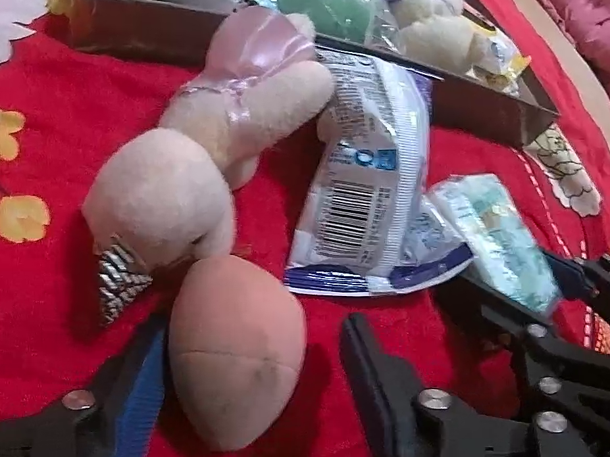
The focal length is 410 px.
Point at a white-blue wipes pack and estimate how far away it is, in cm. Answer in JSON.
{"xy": [361, 186], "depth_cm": 14.3}
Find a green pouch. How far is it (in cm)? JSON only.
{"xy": [328, 5], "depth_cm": 16.5}
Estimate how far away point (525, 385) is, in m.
0.11
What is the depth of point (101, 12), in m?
0.14
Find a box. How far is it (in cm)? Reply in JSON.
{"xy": [151, 28], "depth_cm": 14.7}
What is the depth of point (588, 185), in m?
0.23
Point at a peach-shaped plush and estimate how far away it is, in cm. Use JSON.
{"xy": [236, 357], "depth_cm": 9.2}
